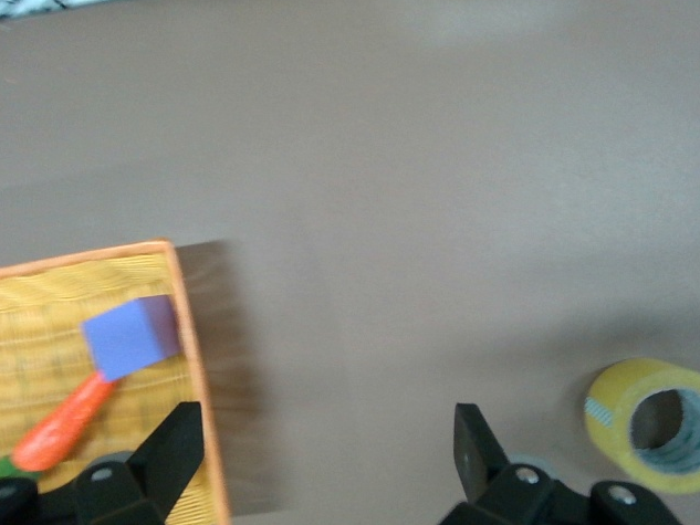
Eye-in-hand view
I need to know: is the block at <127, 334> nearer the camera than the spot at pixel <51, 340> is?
yes
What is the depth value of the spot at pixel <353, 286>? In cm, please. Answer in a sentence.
From the lens, the spot at pixel <353, 286> is about 43 cm away.
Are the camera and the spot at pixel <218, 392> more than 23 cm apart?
yes
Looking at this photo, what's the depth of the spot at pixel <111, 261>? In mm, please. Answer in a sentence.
The distance from the camera to the spot at pixel <111, 261> is 403 mm.
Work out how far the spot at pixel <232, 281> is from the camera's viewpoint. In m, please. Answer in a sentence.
In this image, the depth of the spot at pixel <232, 281> is roughly 0.44 m.
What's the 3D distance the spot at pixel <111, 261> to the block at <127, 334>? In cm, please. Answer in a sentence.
A straight line from the spot at pixel <111, 261> to the block at <127, 334> would be 7 cm long.
